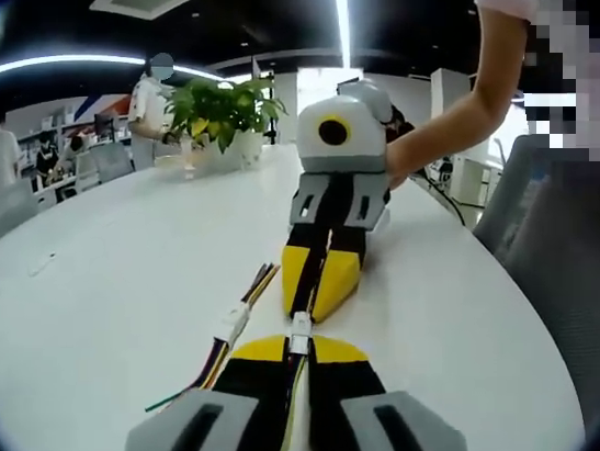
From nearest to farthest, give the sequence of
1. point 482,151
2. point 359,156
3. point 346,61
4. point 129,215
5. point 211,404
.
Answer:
1. point 211,404
2. point 359,156
3. point 129,215
4. point 482,151
5. point 346,61

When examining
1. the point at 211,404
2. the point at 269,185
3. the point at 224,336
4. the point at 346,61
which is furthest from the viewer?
the point at 346,61

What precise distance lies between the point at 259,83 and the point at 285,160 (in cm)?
34.3

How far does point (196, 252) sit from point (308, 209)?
5.14 inches

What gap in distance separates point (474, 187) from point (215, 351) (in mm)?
3945

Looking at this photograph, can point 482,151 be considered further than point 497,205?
Yes

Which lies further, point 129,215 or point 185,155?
point 185,155

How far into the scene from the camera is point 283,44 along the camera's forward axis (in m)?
3.521

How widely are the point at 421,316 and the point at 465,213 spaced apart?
338.9 centimetres

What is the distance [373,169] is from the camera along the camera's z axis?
194mm

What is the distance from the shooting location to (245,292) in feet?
0.564

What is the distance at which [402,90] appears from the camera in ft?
13.487

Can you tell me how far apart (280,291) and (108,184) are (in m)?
0.969

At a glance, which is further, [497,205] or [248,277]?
[497,205]

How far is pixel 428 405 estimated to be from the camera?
0.251 feet

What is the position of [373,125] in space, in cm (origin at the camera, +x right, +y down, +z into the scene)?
(5.9, -8.1, 16.8)

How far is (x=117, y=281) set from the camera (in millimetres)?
171

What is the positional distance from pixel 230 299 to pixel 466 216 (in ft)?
10.912

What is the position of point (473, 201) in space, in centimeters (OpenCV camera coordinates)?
(275.7, -39.6, 291.2)

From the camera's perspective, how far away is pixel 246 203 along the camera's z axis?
1.257 ft

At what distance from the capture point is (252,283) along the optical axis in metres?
0.183

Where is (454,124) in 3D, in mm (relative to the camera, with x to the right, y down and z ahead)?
(211, -139, 242)

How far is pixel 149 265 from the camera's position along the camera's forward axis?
203mm
